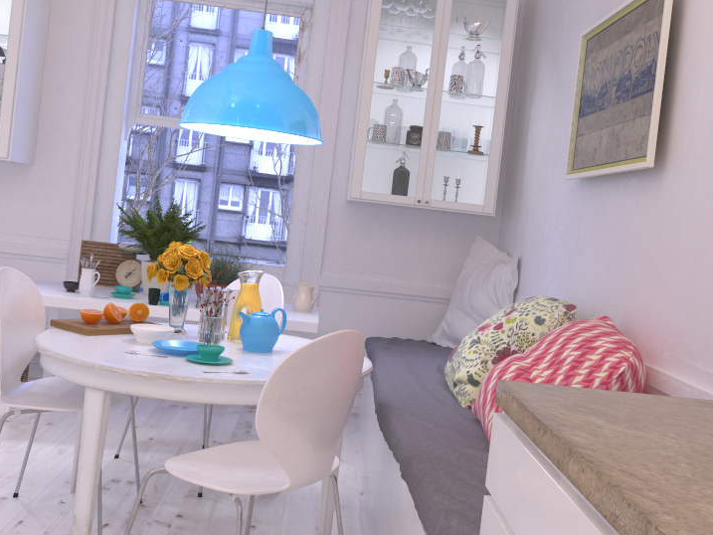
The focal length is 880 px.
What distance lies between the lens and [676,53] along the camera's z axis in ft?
9.09

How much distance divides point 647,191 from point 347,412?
1306 mm

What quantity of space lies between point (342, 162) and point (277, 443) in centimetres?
321

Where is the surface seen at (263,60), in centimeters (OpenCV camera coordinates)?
(-35, -79, 335)

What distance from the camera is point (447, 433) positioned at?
9.25ft

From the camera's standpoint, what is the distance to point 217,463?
2.40 meters

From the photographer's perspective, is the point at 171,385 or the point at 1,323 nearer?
the point at 171,385

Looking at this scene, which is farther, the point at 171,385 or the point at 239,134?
the point at 239,134

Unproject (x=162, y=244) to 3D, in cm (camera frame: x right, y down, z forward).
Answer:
(-100, -12, 461)

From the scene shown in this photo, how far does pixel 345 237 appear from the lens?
17.2ft

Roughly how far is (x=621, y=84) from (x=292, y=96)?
1198mm

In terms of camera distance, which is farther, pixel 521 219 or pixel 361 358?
pixel 521 219

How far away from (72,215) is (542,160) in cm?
268

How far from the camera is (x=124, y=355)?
2.78 metres

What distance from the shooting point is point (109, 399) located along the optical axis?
2646 mm

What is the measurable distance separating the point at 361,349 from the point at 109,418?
255cm

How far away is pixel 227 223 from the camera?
8525mm

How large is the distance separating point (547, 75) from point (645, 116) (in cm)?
174

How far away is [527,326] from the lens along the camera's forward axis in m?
3.24

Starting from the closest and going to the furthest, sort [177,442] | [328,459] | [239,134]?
1. [328,459]
2. [239,134]
3. [177,442]

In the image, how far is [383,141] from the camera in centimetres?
482

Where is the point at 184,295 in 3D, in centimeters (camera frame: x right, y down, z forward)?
(-64, 10, 331)

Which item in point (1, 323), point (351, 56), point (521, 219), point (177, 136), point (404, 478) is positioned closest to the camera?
point (404, 478)
